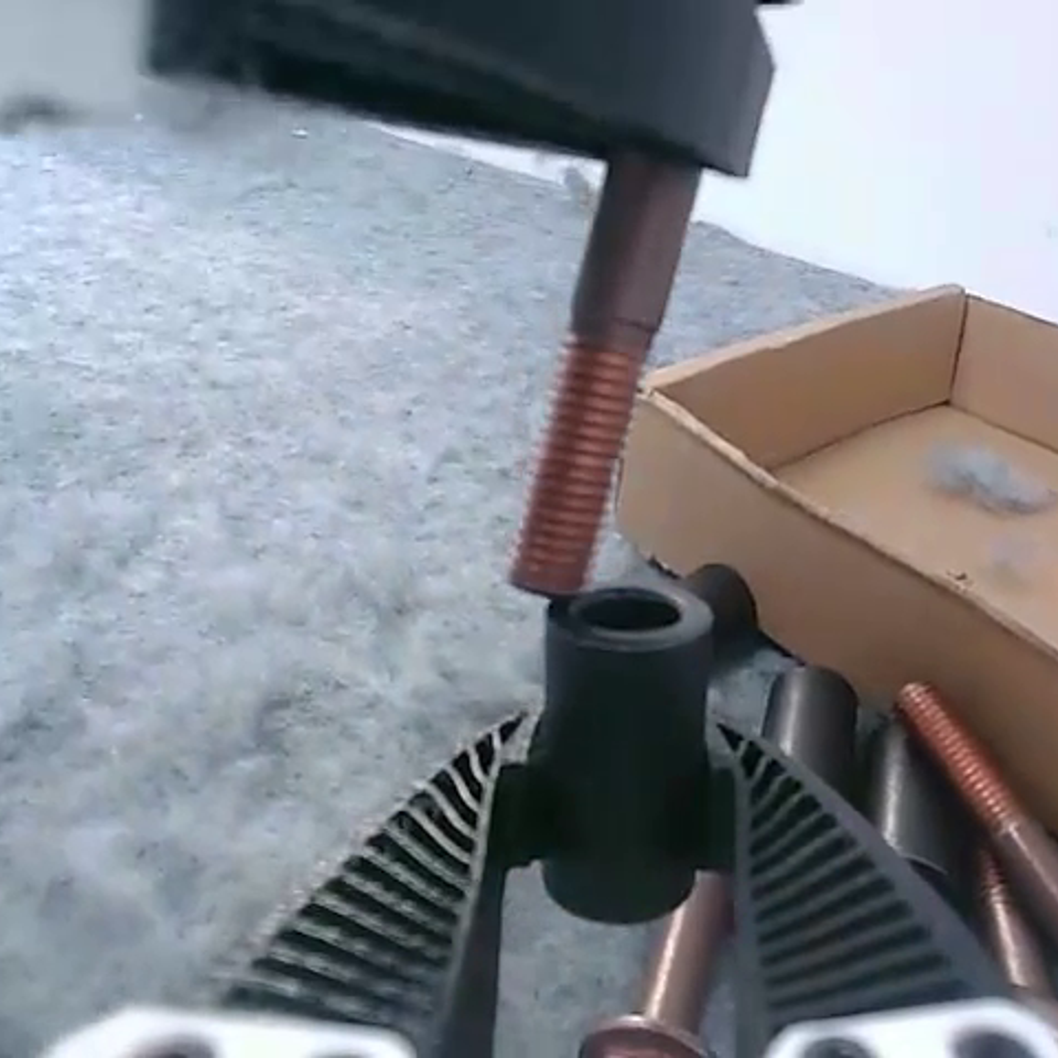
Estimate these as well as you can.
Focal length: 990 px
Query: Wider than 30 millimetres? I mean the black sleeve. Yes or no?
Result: no
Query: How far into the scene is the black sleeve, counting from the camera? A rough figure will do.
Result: 101 millimetres
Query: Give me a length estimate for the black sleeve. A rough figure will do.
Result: 36 millimetres
